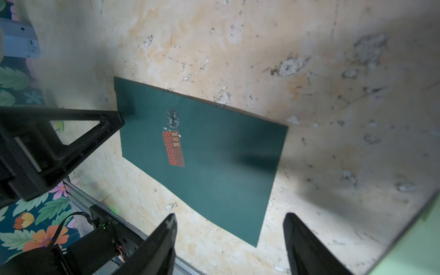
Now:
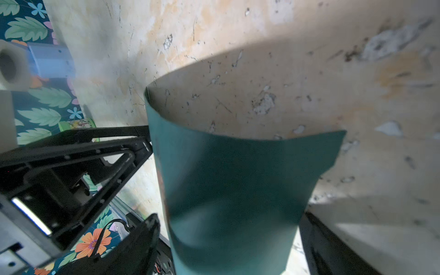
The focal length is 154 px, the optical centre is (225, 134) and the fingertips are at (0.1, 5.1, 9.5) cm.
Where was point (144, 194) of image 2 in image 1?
[113, 182]
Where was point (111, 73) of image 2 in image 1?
[86, 59]
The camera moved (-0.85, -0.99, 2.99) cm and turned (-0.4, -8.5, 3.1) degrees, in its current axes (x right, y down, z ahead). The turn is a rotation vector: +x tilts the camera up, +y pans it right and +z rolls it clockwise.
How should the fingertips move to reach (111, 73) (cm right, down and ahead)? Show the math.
Match in image 1: (86, 59)
Lens distortion: small
Without the rotation = (86, 59) rotated by (0.4, 8.5, -3.1) degrees = (119, 72)
Disparity in x = 119 − 111 = 8 px, too small to triangulate
Depth by eye ≈ 21.5 cm
Right of the camera ≈ -16.0 cm
Down from the camera ≈ -7.9 cm
Offset = (right, down, depth) − fingertips = (-16.0, -7.9, 21.5) − (0.1, 5.1, 9.5) = (-16.1, -13.0, 12.0) cm
Between the fingers? no
